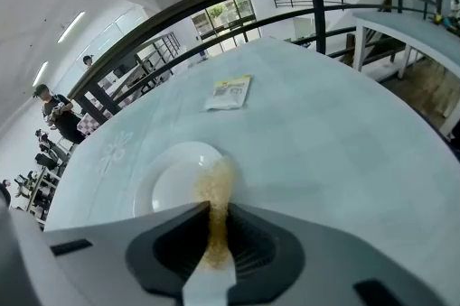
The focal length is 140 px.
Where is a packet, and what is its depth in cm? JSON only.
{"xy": [230, 91], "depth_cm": 27.2}
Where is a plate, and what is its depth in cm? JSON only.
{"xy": [174, 176], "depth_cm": 19.7}
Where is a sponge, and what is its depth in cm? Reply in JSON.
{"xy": [217, 190], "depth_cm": 10.9}
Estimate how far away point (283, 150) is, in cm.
15.9
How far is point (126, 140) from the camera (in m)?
0.34
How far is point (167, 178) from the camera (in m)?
0.20
